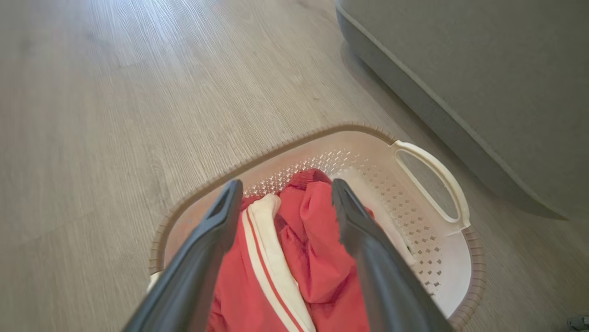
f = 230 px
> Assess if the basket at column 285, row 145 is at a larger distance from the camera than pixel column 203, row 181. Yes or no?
no
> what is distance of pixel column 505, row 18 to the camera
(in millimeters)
230 millimeters
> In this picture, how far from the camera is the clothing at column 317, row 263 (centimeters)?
23.5 centimeters
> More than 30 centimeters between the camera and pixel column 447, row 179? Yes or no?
no
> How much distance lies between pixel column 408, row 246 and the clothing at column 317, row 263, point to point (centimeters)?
15.2 centimeters
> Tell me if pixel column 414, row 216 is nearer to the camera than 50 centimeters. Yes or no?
yes
